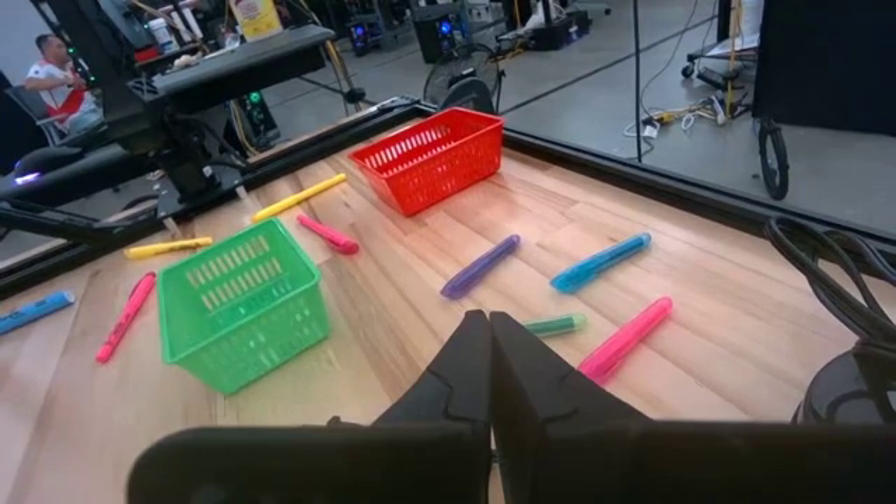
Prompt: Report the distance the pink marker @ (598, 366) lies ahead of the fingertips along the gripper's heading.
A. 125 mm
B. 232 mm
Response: A

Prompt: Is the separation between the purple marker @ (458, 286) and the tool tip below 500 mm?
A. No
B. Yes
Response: B

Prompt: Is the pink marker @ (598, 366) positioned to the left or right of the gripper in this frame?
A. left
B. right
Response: B

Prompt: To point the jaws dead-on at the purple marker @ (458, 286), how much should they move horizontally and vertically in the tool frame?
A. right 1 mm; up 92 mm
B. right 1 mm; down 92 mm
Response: B

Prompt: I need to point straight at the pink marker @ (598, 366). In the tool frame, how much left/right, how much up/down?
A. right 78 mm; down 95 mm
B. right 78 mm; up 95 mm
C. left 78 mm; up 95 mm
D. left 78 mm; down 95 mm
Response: A

